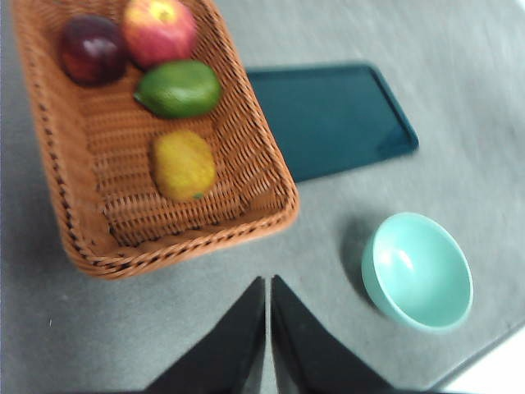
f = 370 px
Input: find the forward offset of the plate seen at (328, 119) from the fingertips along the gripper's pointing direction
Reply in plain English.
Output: Ignoring sideways offset, the plate seen at (328, 119) is ahead of the fingertips along the gripper's pointing direction by 38.9 cm.
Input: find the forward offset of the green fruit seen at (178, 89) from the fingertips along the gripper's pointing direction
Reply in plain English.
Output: Ignoring sideways offset, the green fruit seen at (178, 89) is ahead of the fingertips along the gripper's pointing direction by 26.6 cm.
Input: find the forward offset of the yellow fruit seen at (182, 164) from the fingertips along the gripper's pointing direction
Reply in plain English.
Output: Ignoring sideways offset, the yellow fruit seen at (182, 164) is ahead of the fingertips along the gripper's pointing direction by 21.3 cm.
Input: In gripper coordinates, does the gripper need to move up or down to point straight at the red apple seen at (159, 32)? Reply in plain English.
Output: For pointing at the red apple seen at (159, 32), the required vertical shift in the tool frame is up.
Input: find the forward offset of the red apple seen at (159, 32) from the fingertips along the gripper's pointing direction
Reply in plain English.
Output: Ignoring sideways offset, the red apple seen at (159, 32) is ahead of the fingertips along the gripper's pointing direction by 28.9 cm.
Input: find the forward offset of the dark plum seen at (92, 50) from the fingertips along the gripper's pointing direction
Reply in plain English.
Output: Ignoring sideways offset, the dark plum seen at (92, 50) is ahead of the fingertips along the gripper's pointing direction by 25.4 cm.
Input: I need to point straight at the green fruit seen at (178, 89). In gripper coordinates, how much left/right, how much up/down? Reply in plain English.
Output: The sideways and vertical offset from the gripper's axis to the green fruit seen at (178, 89) is 8.7 cm left and 4.3 cm up.
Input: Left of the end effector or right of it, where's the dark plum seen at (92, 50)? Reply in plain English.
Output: From the hand's current position, the dark plum seen at (92, 50) is to the left.
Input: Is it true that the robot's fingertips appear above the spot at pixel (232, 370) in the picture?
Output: Yes.
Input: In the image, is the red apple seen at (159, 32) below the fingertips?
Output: No.
